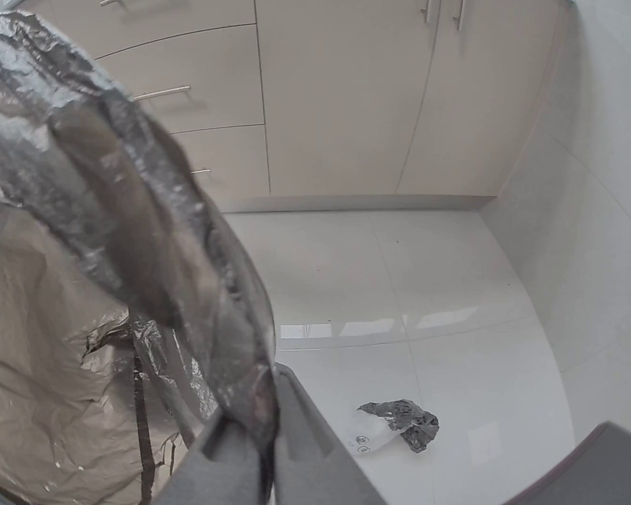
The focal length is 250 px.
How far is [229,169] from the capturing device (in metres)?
0.597

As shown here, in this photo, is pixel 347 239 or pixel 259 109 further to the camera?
pixel 347 239

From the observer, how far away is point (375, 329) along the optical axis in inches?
23.29

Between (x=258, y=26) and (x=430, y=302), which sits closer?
(x=258, y=26)

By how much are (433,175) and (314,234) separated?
0.395 metres

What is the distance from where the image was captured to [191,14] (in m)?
0.297

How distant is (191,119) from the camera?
0.470m

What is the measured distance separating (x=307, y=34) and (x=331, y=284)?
1.884 feet

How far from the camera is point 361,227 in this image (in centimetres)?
79.4

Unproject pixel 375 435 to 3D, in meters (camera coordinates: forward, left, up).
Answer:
(0.391, -0.121, -0.326)

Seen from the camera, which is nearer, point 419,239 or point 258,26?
point 258,26

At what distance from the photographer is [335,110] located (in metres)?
0.508

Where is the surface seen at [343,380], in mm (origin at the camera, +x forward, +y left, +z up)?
(510, -68, -276)

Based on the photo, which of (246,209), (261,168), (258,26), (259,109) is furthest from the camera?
(246,209)

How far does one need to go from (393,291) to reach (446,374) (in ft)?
0.806

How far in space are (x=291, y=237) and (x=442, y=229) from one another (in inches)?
20.42

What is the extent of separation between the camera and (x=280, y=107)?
19.13 inches

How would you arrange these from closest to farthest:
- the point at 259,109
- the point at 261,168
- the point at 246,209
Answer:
the point at 259,109, the point at 261,168, the point at 246,209

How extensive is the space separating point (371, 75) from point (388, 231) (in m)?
0.467

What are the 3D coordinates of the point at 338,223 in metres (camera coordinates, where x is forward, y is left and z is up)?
(0.797, -0.076, 0.093)

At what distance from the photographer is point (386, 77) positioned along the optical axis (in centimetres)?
45.6

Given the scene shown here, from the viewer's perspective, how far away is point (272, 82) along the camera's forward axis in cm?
44.1

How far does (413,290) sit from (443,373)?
0.227m
